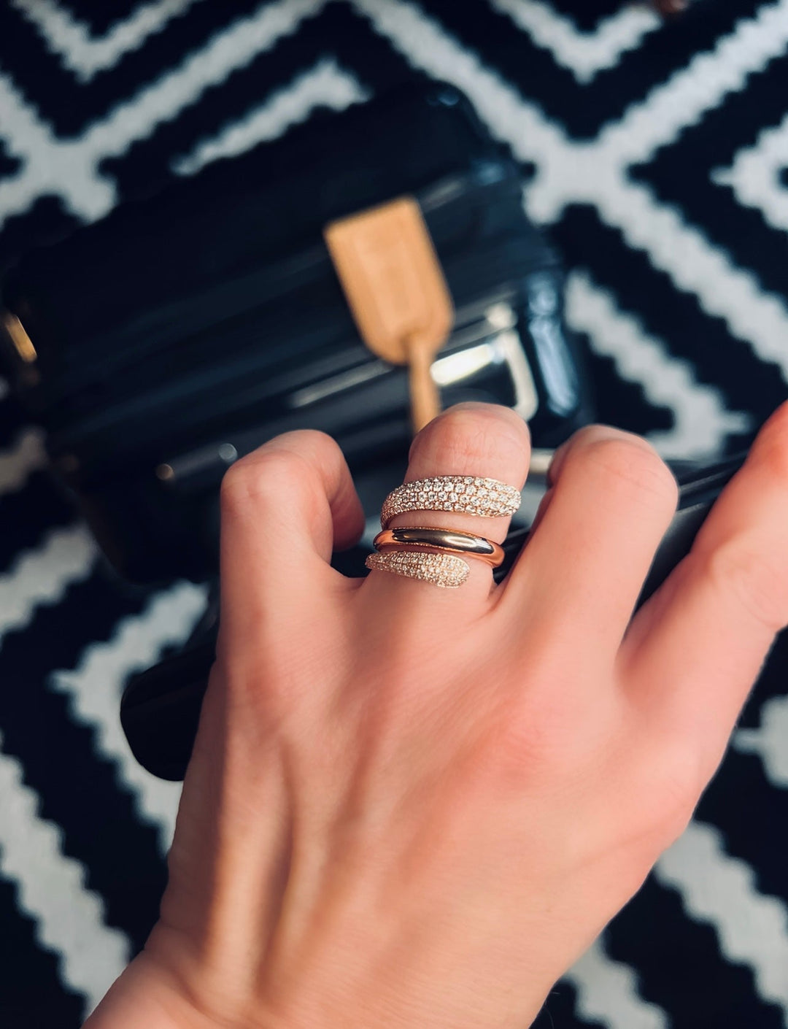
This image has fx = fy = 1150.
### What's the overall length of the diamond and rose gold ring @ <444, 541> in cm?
about 2.5 centimetres

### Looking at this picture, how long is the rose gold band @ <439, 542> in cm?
about 1.9 centimetres

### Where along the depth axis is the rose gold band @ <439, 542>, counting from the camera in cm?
about 17.2 centimetres

